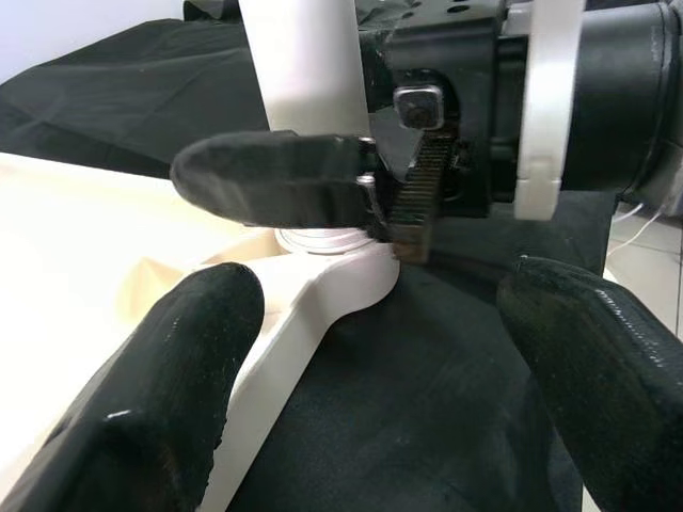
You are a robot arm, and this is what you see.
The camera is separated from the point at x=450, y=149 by 114mm.
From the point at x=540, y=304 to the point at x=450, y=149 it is 50mm.
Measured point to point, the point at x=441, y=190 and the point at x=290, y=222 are 42mm apart.
